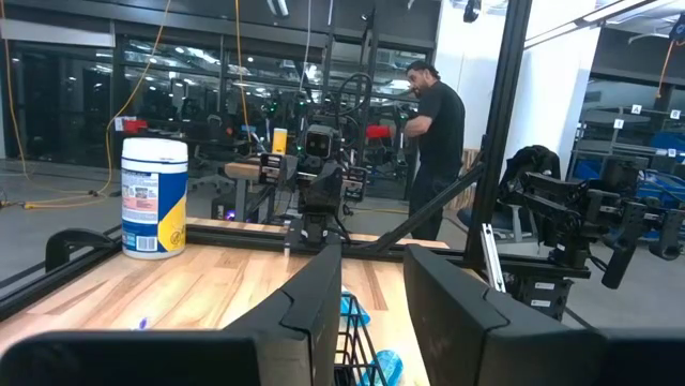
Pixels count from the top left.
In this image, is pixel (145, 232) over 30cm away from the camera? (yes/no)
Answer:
Yes.
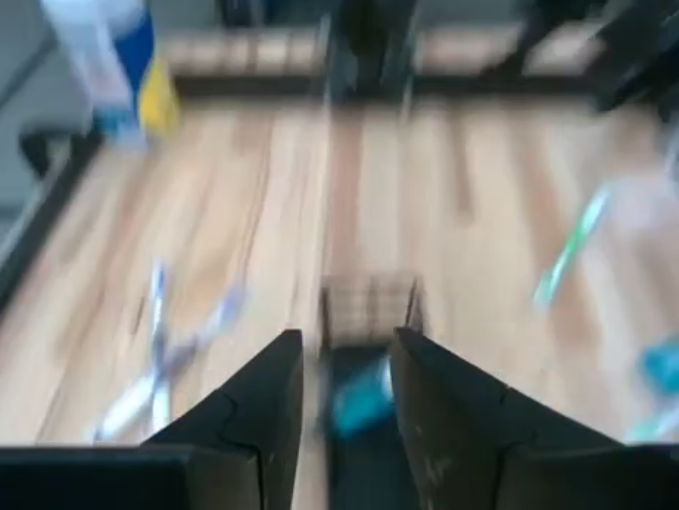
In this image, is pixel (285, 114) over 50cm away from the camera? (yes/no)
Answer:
Yes.
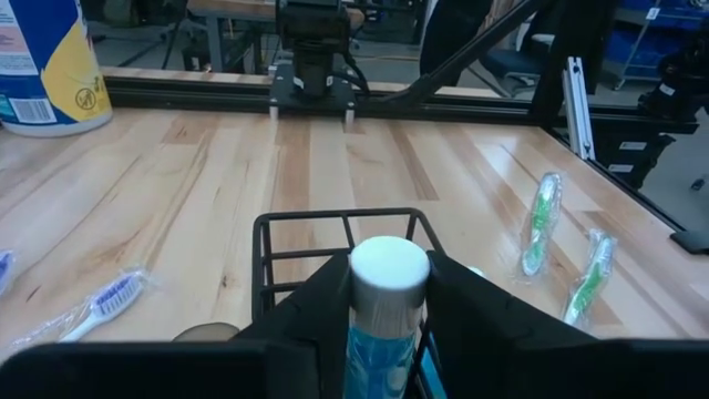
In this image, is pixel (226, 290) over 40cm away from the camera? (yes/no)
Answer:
No.
